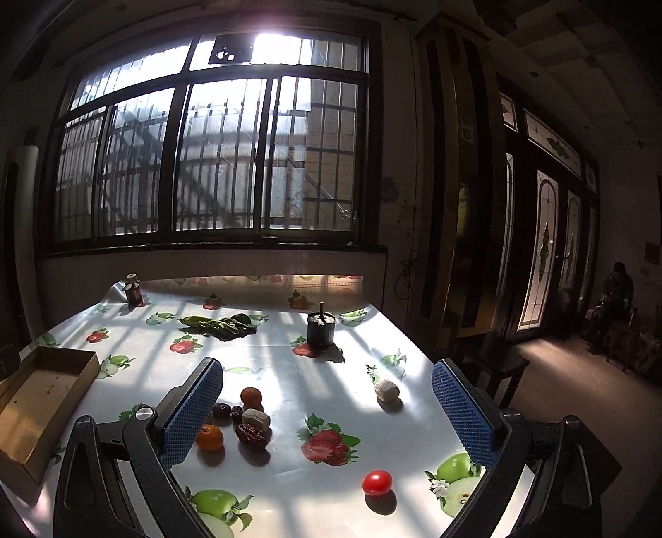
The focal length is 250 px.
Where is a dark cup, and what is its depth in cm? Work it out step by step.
Location: (321, 329)
Edges: (307, 326), (335, 327)
Size in the image = √((335 − 307)² + (327 − 326)²) = 28 px
Real size ≈ 5.7 cm
Depth = focal length × real size ÷ size in the image = 250 × 5.7 ÷ 28 = 50.9 cm
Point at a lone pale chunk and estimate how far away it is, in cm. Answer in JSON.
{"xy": [387, 391], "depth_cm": 34.5}
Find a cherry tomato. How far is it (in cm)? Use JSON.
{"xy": [377, 482], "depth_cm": 18.9}
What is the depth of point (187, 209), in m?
1.38
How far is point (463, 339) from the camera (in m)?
1.19
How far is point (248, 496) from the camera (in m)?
0.18
